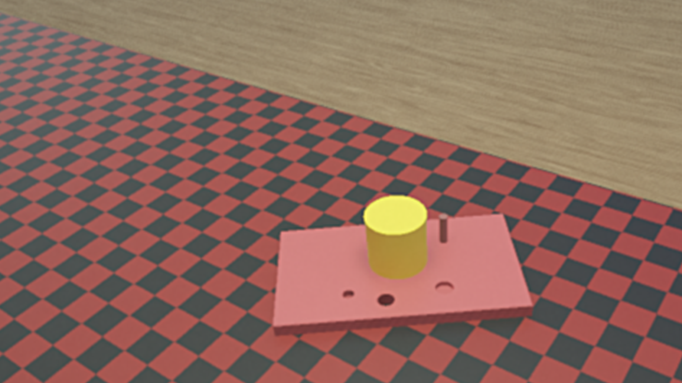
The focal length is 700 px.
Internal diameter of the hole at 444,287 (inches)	0.5
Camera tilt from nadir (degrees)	55
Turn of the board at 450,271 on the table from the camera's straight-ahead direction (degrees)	87
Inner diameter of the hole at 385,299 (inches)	0.4
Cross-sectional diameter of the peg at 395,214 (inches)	1.5
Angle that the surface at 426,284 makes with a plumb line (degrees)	90
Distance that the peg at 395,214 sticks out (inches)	1.5
